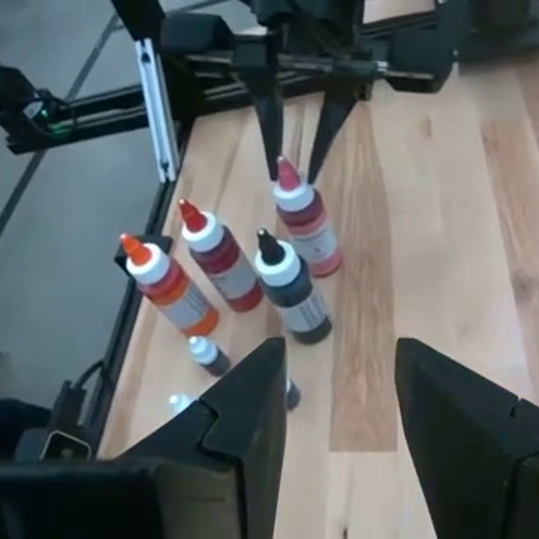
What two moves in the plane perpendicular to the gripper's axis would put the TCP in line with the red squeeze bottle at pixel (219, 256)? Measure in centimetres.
The alignment correction needed for the red squeeze bottle at pixel (219, 256) in the gripper's own frame is 6.6 cm left and 5.9 cm down.

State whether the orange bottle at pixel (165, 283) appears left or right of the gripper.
It's left for the orange bottle at pixel (165, 283).

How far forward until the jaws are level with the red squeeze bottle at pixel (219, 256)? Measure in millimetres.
About 244 mm.

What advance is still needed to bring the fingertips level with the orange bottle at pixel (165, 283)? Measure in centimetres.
23.3 cm or so.

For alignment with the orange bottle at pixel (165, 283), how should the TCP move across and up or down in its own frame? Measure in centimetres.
The sideways and vertical offset from the gripper's axis to the orange bottle at pixel (165, 283) is 10.5 cm left and 7.6 cm down.

